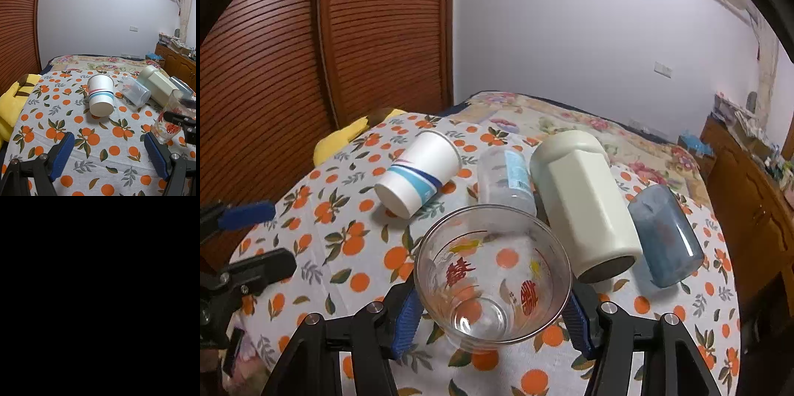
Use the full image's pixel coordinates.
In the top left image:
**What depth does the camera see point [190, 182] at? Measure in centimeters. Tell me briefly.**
From the lens, point [190, 182] is about 11.4 centimetres away.

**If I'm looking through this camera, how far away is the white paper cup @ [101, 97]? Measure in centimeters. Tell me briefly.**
From the lens, the white paper cup @ [101, 97] is about 22.6 centimetres away.

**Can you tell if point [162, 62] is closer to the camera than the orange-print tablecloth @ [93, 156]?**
nope

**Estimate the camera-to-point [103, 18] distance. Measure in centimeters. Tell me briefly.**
In this image, the depth of point [103, 18] is roughly 165.6 centimetres.

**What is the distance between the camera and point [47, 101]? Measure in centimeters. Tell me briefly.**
The range from the camera to point [47, 101] is 28.2 centimetres.

